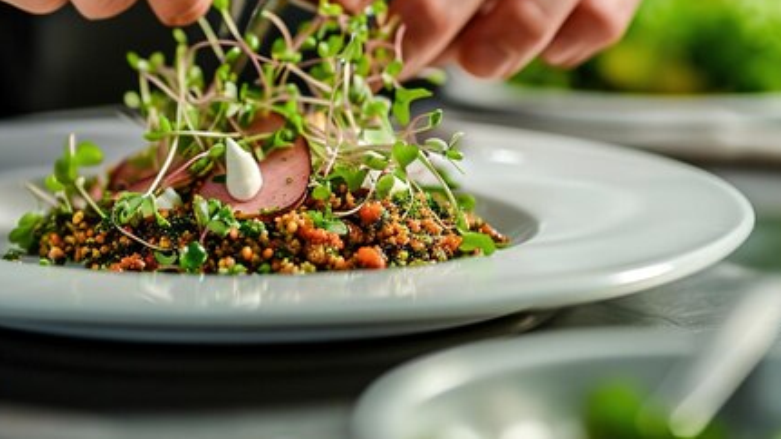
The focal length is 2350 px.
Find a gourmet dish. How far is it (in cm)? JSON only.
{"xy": [265, 160], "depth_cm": 65.0}
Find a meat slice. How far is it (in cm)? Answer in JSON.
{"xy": [274, 178], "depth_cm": 63.5}
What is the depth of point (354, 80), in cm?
70.7
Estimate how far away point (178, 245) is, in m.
0.611
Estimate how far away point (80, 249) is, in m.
0.622
